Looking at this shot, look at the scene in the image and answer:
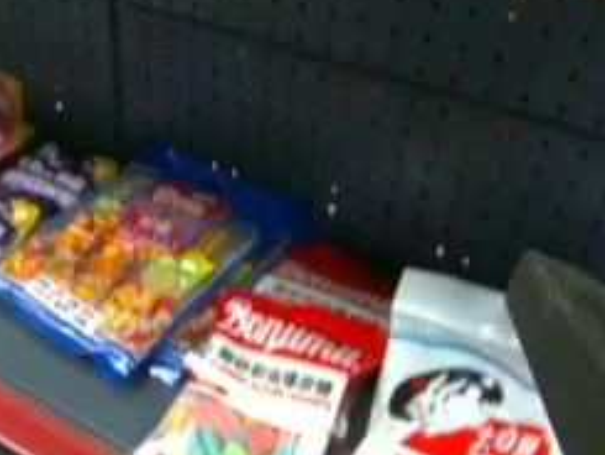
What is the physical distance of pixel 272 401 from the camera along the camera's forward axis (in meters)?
0.55

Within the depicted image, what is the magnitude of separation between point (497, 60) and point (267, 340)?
243 millimetres

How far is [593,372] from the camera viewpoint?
112mm

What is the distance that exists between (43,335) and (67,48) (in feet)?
0.99

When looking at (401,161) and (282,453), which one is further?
(401,161)

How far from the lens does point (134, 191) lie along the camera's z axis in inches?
27.78

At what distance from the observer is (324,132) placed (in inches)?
27.03

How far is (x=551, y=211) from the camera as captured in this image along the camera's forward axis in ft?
2.08

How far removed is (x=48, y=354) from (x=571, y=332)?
531 millimetres

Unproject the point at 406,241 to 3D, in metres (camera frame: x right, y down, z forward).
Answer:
(0.083, 0.014, 0.708)

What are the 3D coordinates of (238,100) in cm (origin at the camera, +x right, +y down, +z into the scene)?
(-5.6, -10.7, 70.8)

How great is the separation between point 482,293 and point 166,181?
288 millimetres

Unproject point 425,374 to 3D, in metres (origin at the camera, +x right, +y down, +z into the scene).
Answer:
(0.079, 0.099, 0.555)

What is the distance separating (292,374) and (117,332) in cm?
13.1

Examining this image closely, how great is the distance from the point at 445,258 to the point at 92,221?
0.29m

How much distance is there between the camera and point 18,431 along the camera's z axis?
0.56 meters

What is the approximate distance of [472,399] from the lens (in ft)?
1.79

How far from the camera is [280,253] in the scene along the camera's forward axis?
2.287ft

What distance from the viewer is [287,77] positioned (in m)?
0.68
